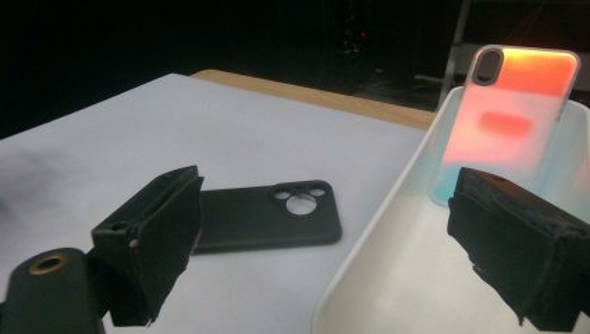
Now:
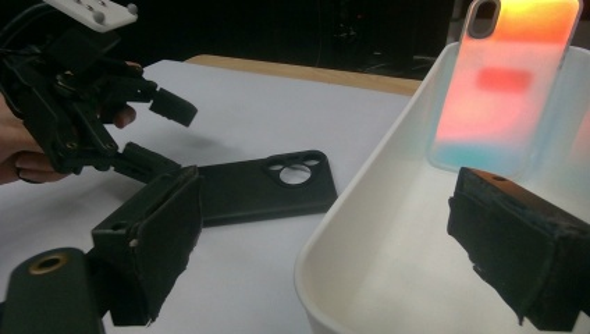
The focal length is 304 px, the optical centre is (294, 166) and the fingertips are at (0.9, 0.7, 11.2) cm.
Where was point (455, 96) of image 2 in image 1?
[458, 137]
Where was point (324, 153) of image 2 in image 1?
[330, 184]
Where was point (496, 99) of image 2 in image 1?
[497, 142]
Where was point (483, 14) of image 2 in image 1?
[487, 63]
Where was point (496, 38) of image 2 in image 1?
[498, 86]
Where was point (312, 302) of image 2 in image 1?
out of view
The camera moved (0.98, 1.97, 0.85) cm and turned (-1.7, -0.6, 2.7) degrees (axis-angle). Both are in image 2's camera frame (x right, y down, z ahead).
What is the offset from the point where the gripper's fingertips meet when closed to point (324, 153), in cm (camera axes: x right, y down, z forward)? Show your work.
Match in image 1: (330, 184)
Lens distortion: small
Corrected for the turn = (330, 184) rotated by (1.7, 0.6, -2.7) degrees = (334, 173)
Shift in y = 173 − 153 = 20 px
Pixels from centre = 173 − 166 = 7 px
Depth = (focal length × move down − pixels from centre × move ahead) / shift = (304 × 1.97 − 7 × 0.85) / 20 = (598.88 − 5.95) / 20 = 592.93 / 20 = 29.6 cm
Right of the camera = (x − centre x) × depth / focal length = (324 − 294) × 29.6 / 304 = 2.9 cm
Down from the camera = (y − centre y) × depth / focal length = (153 − 166) × 29.6 / 304 = -1.3 cm
Offset = (right, down, depth) − fingertips = (2.9, -1.3, 29.6) − (0.9, 0.7, 11.2) = (2.0, -2.0, 18.4) cm
If I closed now, would that point be between the fingertips? no
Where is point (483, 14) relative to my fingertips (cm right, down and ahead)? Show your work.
Match in image 1: (487, 63)
Lens distortion: small
Corrected for the turn = (487, 63) rotated by (1.7, 0.6, -2.7) degrees = (488, 43)
Shift in y = 43 − 14 = 29 px
Pixels from centre = 43 − 166 = -123 px
Depth = (focal length × move down − pixels from centre × move ahead) / shift = (304 × 1.97 − (-123) × 0.85) / 29 = (598.88 − (-104.55)) / 29 = 703.43 / 29 = 24.3 cm
Right of the camera ≈ 15.3 cm
Down from the camera ≈ -12.3 cm
Offset = (right, down, depth) − fingertips = (15.3, -12.3, 24.3) − (0.9, 0.7, 11.2) = (14.4, -13.0, 13.1) cm
If I closed now, would that point be between the fingertips? no
